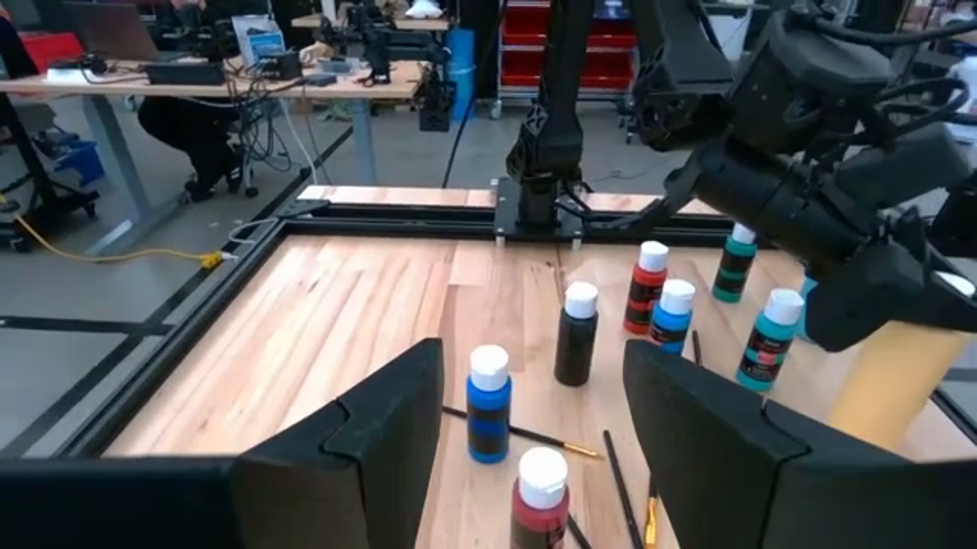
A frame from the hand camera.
Input: Measured only along the gripper's pointing direction, how far away from the fingertips is the white cap at (544, 470)?
Output: Approximately 4.9 in.
Input: Is the white cap at (544, 470) to your left, gripper-wise?
Output: No.
